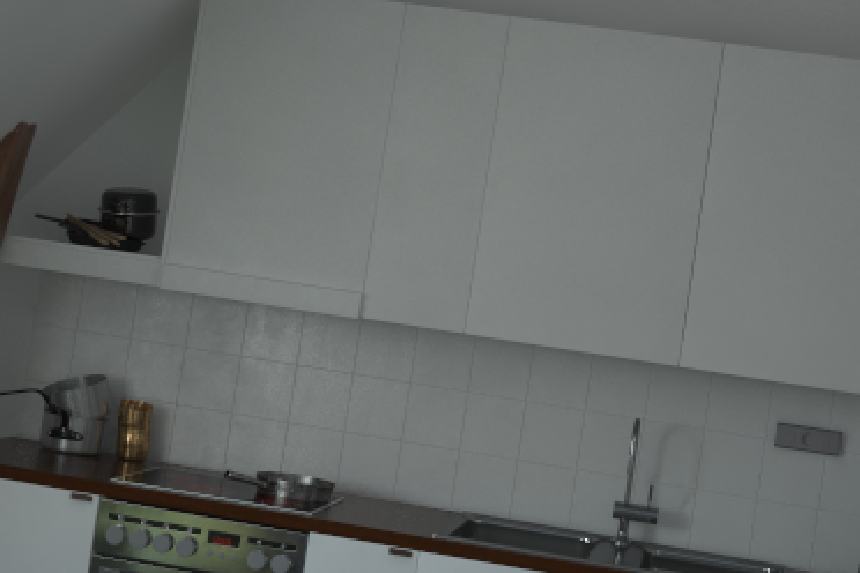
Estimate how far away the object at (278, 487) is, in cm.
590.9
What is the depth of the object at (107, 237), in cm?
616.5
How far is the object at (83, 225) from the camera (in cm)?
621.6
